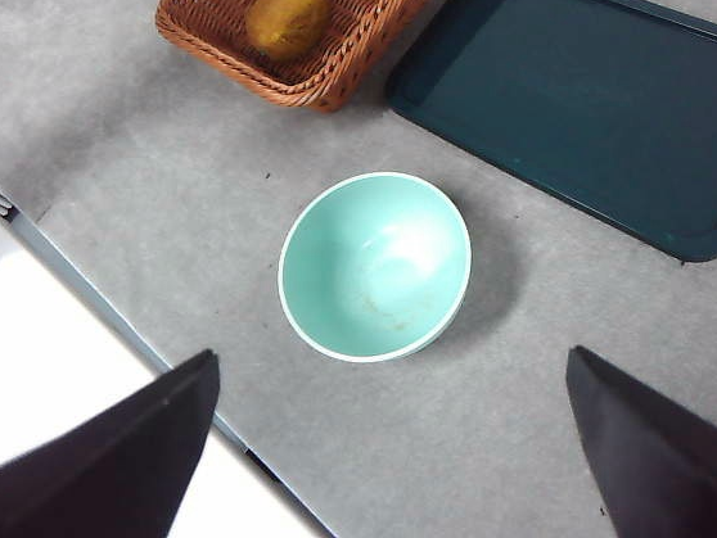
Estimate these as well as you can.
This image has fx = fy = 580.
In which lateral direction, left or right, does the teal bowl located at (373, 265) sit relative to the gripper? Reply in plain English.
My answer: left.

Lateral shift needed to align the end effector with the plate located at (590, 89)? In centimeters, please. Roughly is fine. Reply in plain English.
Just about 14cm right.

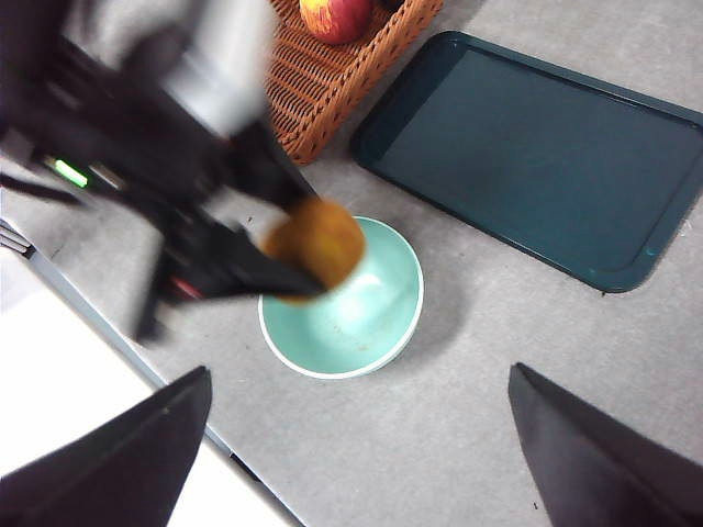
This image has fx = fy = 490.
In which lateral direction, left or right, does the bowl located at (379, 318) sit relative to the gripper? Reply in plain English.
My answer: right.

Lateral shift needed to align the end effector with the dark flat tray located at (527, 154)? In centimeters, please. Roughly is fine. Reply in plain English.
Just about 14cm right.

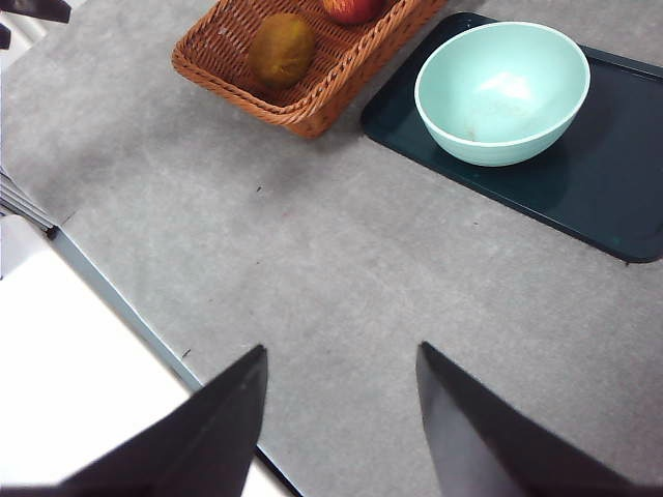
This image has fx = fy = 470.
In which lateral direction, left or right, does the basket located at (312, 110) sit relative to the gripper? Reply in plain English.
My answer: left.

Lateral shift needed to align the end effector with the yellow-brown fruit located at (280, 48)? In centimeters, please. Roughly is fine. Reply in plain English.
Just about 6cm left.

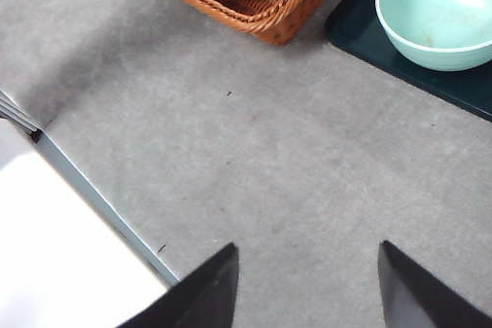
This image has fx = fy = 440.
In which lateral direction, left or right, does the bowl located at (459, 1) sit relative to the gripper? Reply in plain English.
My answer: right.

